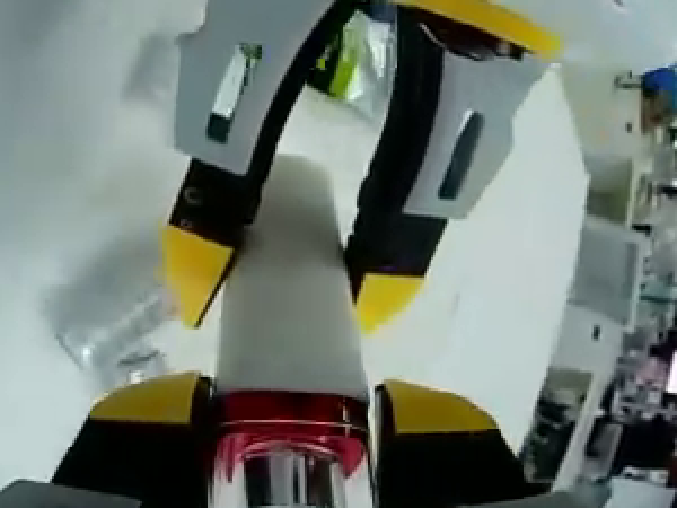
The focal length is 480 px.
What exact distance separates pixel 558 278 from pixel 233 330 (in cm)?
94.3

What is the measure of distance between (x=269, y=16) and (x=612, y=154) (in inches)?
107.37

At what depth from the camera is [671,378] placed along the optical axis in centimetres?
377.6

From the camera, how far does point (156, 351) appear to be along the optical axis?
24.7cm

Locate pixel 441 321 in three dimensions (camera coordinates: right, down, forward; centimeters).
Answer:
(11.1, 7.5, 50.9)

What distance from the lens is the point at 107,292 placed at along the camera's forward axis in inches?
8.67

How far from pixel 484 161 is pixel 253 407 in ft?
0.304

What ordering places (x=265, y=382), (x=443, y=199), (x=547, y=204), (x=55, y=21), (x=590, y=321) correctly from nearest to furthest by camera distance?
(x=265, y=382) → (x=443, y=199) → (x=55, y=21) → (x=547, y=204) → (x=590, y=321)

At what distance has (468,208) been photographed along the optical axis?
0.480 ft

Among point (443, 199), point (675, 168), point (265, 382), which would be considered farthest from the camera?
point (675, 168)

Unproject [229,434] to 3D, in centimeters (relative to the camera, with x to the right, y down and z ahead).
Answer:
(-2.4, 4.2, 10.4)

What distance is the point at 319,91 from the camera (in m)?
0.304

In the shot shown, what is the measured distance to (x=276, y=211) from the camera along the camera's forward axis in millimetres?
161

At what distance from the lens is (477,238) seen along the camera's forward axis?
1.794 feet

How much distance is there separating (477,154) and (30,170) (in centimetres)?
18.3

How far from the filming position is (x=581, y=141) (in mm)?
2417

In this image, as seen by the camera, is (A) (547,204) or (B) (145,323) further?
(A) (547,204)

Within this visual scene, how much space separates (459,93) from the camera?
121 millimetres

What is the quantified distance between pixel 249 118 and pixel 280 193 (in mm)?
51

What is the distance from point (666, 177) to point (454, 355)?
468.3cm

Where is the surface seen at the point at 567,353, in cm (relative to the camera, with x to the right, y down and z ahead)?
(110.7, 52.0, 212.2)

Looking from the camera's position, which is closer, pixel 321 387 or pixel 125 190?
pixel 321 387

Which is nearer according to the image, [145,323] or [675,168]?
[145,323]
